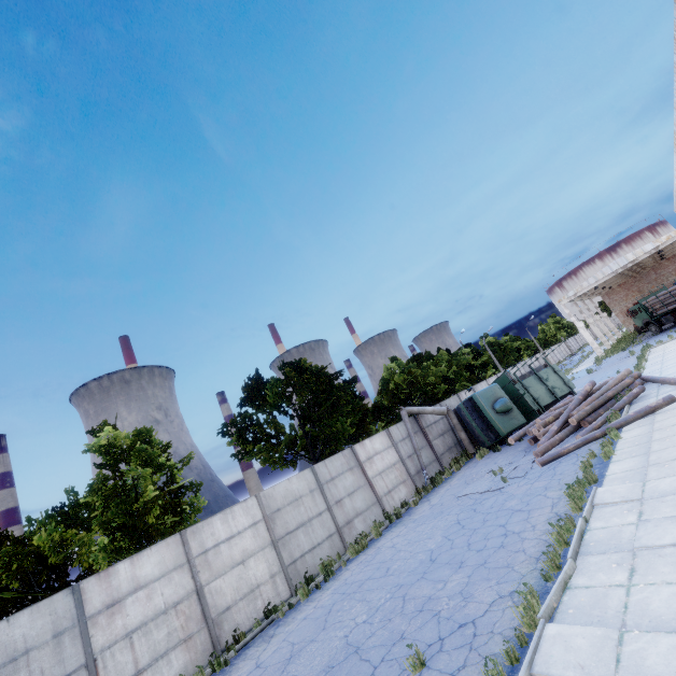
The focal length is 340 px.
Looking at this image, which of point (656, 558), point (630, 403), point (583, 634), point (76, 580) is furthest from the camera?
point (630, 403)

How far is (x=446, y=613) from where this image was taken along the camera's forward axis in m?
7.01

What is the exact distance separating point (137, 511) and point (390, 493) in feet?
37.1

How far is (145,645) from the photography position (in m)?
9.61

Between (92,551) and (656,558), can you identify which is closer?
(656,558)

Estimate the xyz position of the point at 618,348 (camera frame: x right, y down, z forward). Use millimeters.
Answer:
(32997, 1271, 40786)

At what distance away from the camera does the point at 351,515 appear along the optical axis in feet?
51.2

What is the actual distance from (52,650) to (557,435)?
1820cm

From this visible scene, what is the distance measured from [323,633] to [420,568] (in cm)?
299

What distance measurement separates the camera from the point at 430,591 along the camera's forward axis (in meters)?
8.14

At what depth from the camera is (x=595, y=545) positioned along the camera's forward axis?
268 inches

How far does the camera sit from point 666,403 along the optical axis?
12751 mm

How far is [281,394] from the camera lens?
20.0 meters

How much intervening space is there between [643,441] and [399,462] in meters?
11.0

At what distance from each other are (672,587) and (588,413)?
12.3 metres

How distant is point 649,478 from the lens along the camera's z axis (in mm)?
8311

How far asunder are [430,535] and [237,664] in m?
6.69

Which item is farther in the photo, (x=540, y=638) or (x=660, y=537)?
(x=660, y=537)

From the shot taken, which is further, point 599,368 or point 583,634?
point 599,368

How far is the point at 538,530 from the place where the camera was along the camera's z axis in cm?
848

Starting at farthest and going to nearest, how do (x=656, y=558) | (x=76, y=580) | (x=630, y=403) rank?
(x=630, y=403) > (x=76, y=580) > (x=656, y=558)

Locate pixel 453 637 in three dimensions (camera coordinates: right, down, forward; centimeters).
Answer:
(207, 538, 618)

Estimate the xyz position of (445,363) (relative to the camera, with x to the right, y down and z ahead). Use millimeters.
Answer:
(9311, 2252, 30061)
